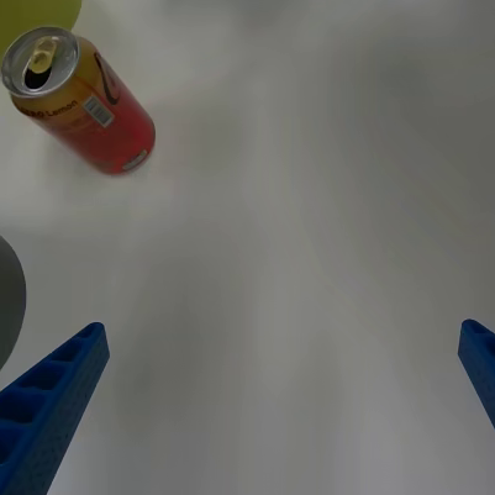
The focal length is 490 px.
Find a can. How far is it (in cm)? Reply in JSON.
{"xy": [75, 117], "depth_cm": 32.2}
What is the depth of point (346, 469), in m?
0.314
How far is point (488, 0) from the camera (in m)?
0.412
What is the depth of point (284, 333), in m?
0.346
